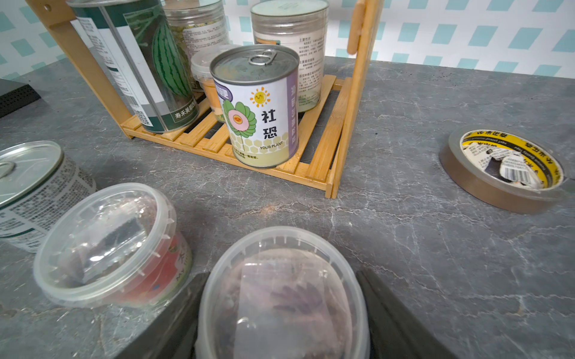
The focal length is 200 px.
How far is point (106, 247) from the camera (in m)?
0.120
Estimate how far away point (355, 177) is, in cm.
22.1
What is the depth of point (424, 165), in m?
0.227
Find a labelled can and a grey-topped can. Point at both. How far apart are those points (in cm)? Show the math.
Labelled can: pixel (254, 72), depth ≈ 16.3 cm
Grey-topped can: pixel (45, 183), depth ≈ 15.9 cm
Difference across the image ≈ 18.6 cm
Depth difference = 16.3 - 15.9 = 0.4 cm
Total distance = √(difference across the image² + depth difference²) = √(18.6² + 0.4²) = 18.6 cm
